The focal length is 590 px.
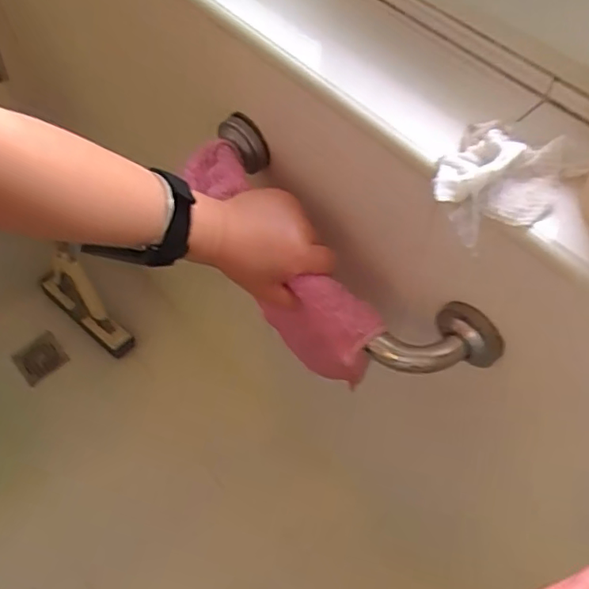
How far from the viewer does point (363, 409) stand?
57.70 inches

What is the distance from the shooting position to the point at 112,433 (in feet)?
4.72

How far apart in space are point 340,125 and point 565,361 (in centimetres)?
87.8

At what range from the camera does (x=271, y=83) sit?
489 mm

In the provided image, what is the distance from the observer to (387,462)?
1.43m

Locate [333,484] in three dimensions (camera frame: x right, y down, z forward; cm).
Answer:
(9.6, 46.3, 144.0)

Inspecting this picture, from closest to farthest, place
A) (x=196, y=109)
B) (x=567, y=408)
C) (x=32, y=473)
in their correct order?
(x=196, y=109)
(x=567, y=408)
(x=32, y=473)

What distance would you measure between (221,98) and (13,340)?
1134 mm

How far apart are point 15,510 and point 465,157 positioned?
4.255ft

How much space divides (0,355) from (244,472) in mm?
663

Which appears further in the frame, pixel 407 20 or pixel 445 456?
pixel 445 456

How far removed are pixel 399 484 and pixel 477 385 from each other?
308 mm

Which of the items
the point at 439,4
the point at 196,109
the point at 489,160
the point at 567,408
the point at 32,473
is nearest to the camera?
the point at 489,160

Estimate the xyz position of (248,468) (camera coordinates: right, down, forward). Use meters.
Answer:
(-0.115, 0.430, 1.459)

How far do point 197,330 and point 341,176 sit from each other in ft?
3.55

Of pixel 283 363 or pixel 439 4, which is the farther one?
pixel 283 363

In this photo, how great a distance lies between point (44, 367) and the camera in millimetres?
1425

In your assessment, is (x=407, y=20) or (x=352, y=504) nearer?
(x=407, y=20)

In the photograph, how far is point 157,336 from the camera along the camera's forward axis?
1516 millimetres

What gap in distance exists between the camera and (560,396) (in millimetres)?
1189

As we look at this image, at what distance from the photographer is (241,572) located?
1.35 meters

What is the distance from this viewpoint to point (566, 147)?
38.2 centimetres

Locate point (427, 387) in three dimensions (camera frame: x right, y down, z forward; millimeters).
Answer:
(314, 220, 1395)
